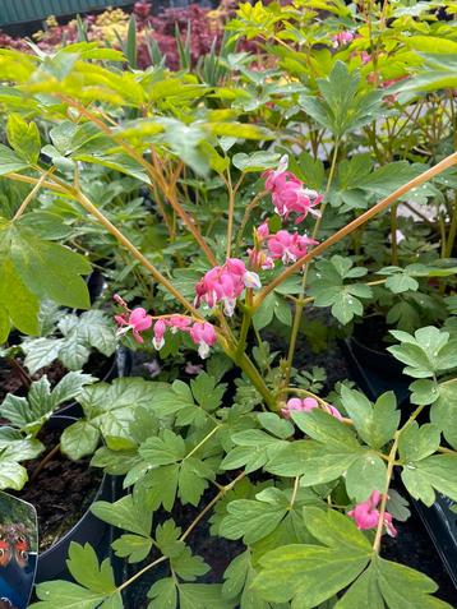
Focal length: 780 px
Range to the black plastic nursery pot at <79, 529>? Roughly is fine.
Around 79 cm
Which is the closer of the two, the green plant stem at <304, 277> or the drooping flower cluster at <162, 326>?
The drooping flower cluster
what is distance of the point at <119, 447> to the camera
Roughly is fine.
Around 74 cm
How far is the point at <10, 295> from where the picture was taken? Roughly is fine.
Around 60 cm
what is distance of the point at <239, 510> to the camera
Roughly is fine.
Around 60 cm
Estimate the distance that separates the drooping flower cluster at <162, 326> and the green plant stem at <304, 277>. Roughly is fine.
Around 17 cm
